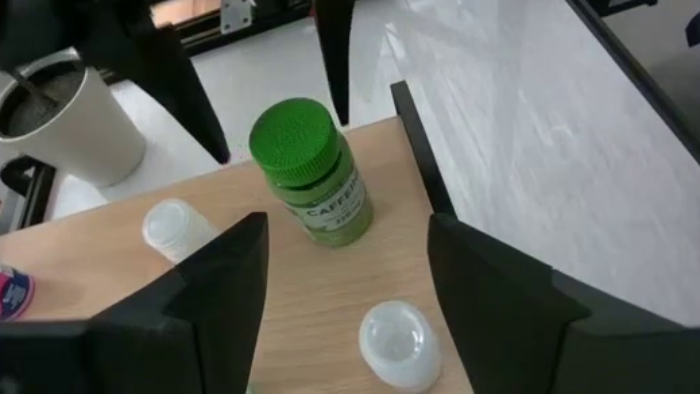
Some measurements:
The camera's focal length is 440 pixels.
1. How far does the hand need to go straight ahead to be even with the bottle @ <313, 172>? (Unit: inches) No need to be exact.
Around 4 in forward.
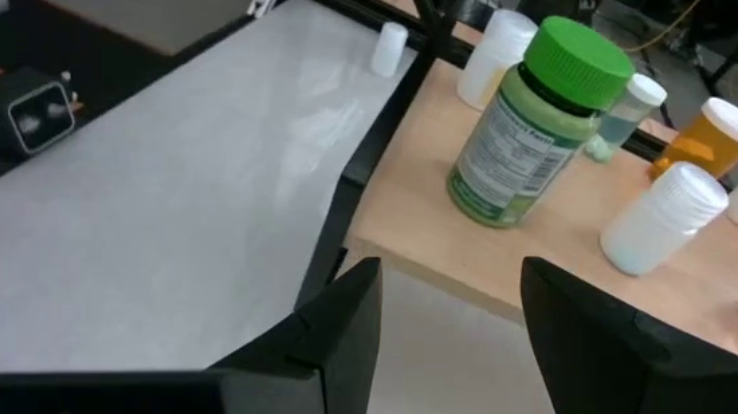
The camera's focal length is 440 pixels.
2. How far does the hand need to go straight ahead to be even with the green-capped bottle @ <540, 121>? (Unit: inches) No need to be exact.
Around 3 in forward.
